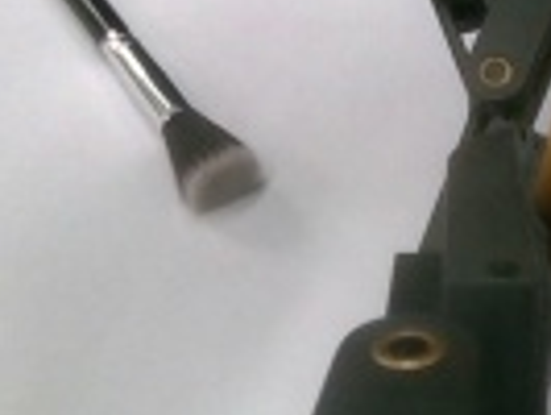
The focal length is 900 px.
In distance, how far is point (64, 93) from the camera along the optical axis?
32.1 cm

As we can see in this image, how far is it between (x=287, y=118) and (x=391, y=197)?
0.048m

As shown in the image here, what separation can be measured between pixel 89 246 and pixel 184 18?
0.108 m

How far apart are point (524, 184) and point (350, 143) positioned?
22.4 cm

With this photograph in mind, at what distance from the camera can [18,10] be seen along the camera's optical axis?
345mm

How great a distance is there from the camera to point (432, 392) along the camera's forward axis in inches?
2.52

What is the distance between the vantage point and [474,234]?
0.270 ft

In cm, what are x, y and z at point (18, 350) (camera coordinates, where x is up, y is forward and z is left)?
(-3.7, 26.1, 6.6)

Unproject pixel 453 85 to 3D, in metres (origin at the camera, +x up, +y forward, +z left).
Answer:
(0.047, 0.339, -0.068)

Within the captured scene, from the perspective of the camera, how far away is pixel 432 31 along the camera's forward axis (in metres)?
0.358

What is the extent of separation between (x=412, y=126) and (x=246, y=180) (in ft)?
0.222

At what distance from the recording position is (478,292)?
2.92 inches

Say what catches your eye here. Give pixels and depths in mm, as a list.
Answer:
- makeup brush (138, 72): 316 mm

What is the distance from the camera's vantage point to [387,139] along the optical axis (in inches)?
12.53

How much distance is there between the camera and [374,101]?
330 mm
